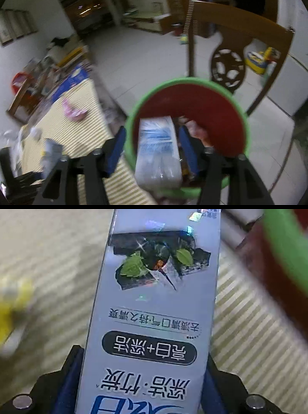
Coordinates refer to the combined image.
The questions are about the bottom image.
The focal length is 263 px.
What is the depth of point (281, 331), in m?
0.235
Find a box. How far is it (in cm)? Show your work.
Pixel: (152, 333)
Endpoints: (87, 337), (208, 357)
Size in pixels = sqrt((208 - 87)**2 + (357 - 337)**2) = 123 px
Actual size ~ 4.7 cm
Distance from the camera = focal length * actual size / size in pixels = 263 * 4.7 / 123 = 10.0 cm
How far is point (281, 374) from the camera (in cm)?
21.8
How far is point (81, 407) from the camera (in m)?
0.088
